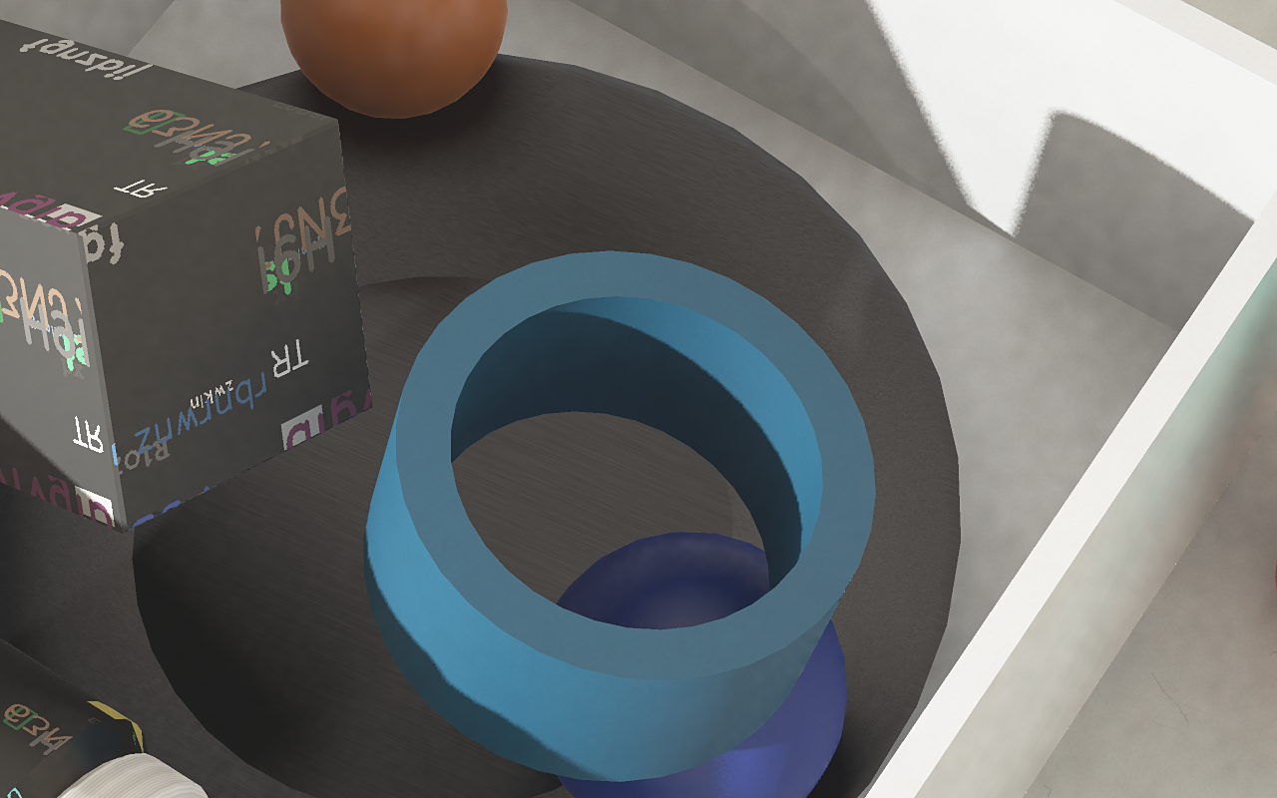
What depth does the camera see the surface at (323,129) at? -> It's about 79 cm away.
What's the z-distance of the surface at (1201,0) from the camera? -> The depth is 98 cm.
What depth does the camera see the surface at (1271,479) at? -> I'd say 91 cm.
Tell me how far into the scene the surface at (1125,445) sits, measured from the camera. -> The depth is 78 cm.
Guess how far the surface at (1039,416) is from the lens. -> Its depth is about 92 cm.
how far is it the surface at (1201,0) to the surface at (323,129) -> 28 cm or so.
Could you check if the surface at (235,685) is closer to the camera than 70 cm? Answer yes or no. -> no
